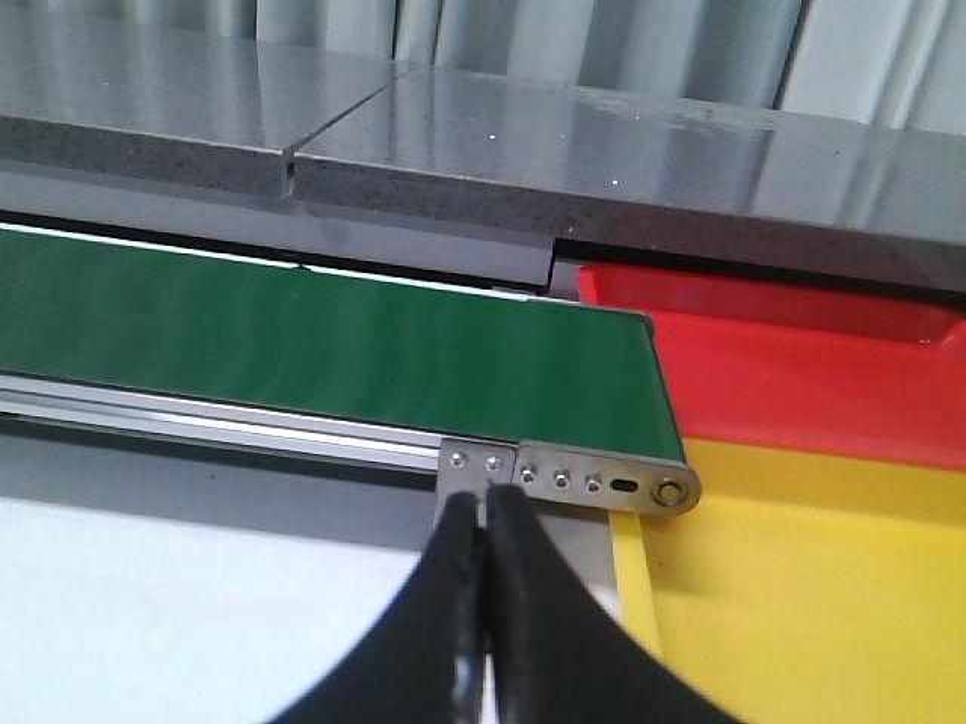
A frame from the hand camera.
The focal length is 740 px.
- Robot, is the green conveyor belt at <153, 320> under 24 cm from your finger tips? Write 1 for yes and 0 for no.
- 0
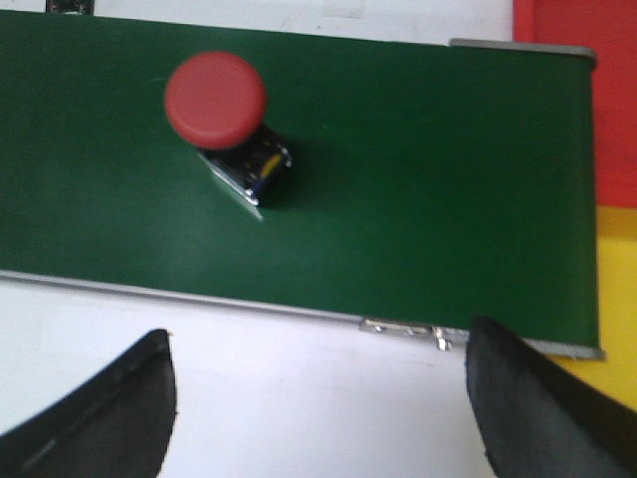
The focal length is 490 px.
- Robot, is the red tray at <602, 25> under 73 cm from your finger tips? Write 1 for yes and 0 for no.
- 1
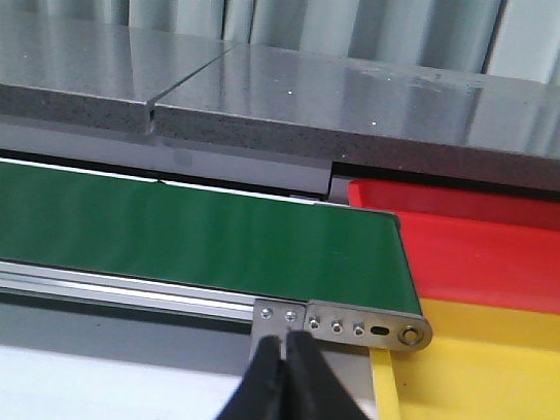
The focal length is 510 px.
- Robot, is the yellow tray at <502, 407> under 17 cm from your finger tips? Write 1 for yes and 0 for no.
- 0
